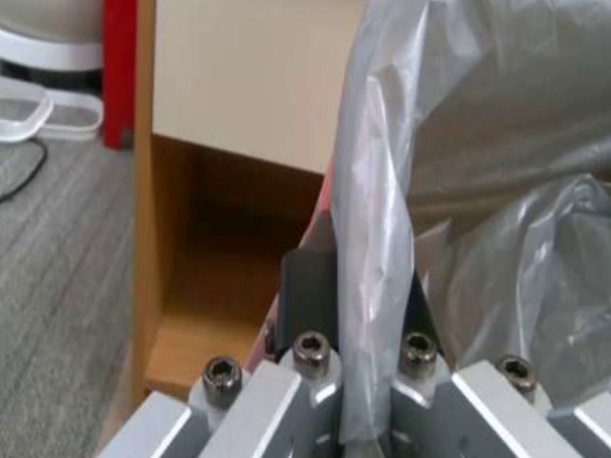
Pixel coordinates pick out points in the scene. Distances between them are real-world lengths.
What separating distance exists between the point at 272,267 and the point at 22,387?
316mm

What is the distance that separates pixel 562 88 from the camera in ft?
0.50

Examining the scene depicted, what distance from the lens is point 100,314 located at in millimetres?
582

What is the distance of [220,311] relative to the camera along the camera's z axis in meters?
0.54

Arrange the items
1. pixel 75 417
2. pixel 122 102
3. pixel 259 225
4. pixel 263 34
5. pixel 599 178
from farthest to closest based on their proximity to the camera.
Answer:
1. pixel 122 102
2. pixel 259 225
3. pixel 75 417
4. pixel 263 34
5. pixel 599 178

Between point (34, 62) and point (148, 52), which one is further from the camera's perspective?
point (34, 62)

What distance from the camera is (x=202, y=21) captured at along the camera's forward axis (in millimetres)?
304

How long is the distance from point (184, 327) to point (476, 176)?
0.40 m

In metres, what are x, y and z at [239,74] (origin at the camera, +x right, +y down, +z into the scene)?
(-0.048, -0.084, 0.320)

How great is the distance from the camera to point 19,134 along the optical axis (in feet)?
2.61

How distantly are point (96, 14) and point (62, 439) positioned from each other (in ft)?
2.28

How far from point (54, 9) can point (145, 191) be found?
0.70 metres

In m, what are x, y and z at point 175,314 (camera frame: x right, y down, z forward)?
(-0.153, 0.075, 0.518)

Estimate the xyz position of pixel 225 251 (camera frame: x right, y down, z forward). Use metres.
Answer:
(-0.112, 0.023, 0.620)

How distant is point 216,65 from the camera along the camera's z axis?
31.7cm

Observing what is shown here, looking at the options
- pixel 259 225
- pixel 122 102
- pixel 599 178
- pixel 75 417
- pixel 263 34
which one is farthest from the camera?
pixel 122 102

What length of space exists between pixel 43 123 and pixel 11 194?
17.3 cm

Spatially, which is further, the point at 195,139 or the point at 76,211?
the point at 76,211

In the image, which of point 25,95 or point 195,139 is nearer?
point 195,139

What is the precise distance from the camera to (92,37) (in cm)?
93.7

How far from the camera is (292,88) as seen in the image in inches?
12.86

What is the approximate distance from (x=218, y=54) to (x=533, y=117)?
218mm

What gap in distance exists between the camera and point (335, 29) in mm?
309
